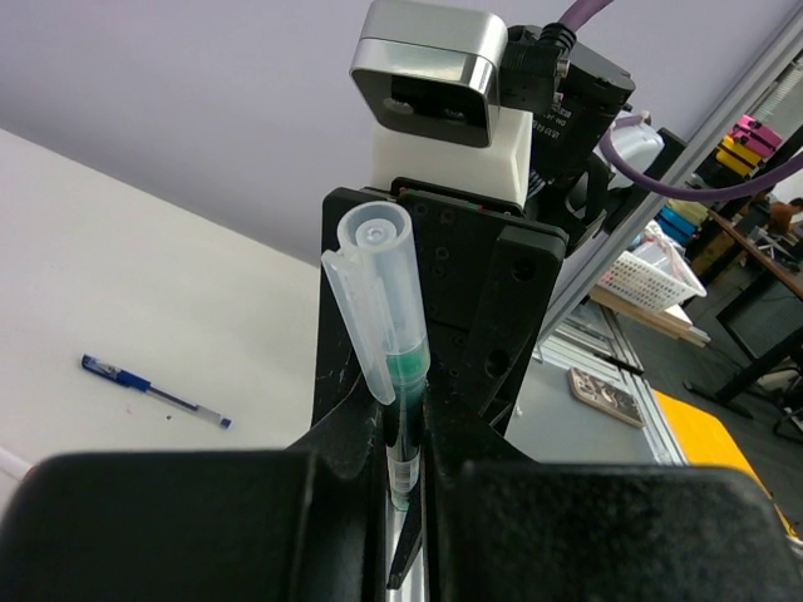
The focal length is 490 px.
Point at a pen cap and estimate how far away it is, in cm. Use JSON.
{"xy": [372, 275], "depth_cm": 8.0}
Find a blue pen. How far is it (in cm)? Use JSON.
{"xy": [116, 375], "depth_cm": 46.1}
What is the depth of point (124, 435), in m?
0.43
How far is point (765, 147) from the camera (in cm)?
438.8
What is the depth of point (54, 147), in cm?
73.2
